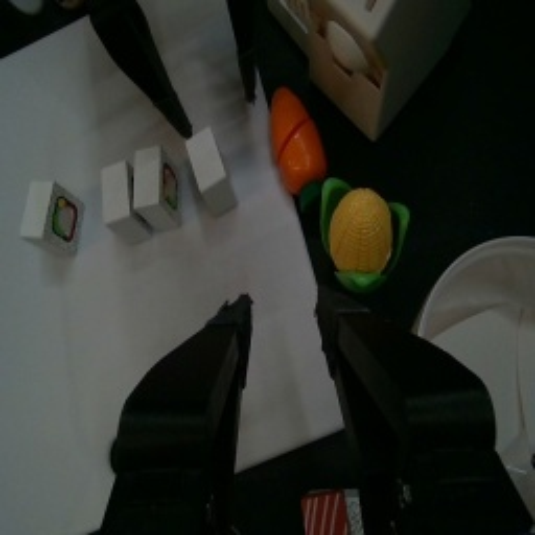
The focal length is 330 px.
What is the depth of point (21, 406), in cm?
26.4
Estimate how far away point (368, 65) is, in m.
0.207
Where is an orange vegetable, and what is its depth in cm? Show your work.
Location: (295, 143)
Endpoints: (273, 146), (316, 131)
Apparent size = √((316 − 273)² + (146 − 131)²) = 46 px
Physical size ≈ 3.5 cm
Distance = focal length × physical size / apparent size = 330 × 3.5 / 46 = 25.1 cm
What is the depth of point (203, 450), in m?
0.073
